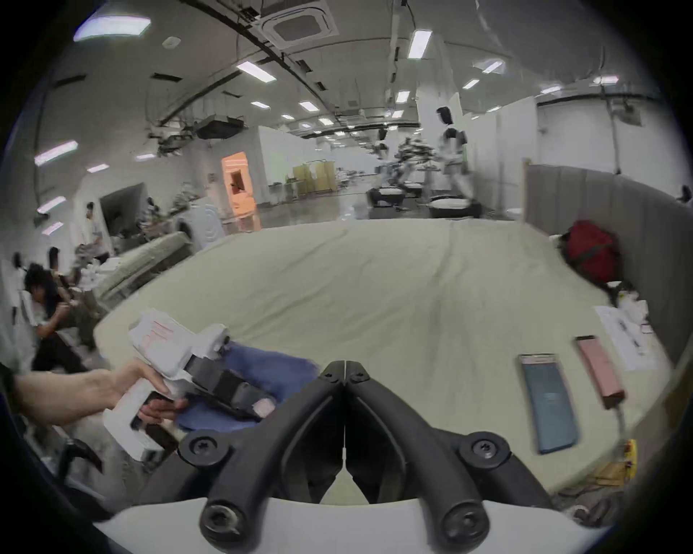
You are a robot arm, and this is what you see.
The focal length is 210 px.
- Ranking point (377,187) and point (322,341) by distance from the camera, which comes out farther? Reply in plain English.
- Point (377,187) is further away.
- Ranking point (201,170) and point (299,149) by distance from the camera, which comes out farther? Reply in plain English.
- Point (299,149) is further away.
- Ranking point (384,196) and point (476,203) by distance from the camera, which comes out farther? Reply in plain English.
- Point (384,196) is further away.
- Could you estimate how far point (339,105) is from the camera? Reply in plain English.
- Depth: 609 cm.
